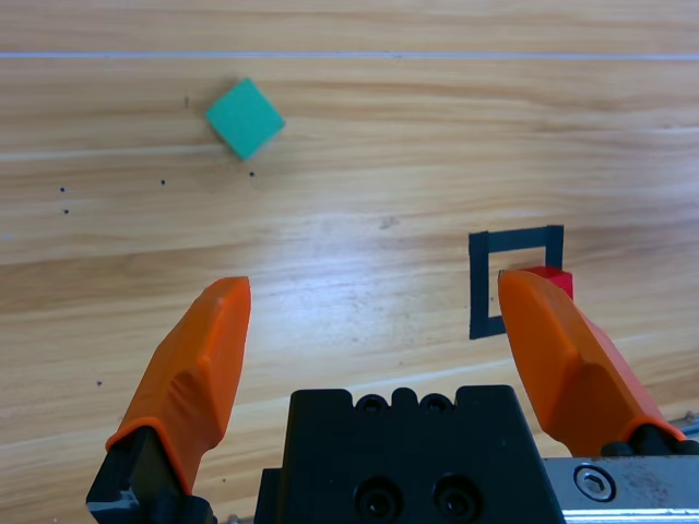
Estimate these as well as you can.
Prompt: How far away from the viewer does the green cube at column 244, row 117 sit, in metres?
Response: Its depth is about 0.294 metres.

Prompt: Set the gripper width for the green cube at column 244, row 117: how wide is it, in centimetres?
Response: Probably around 4.1 centimetres.

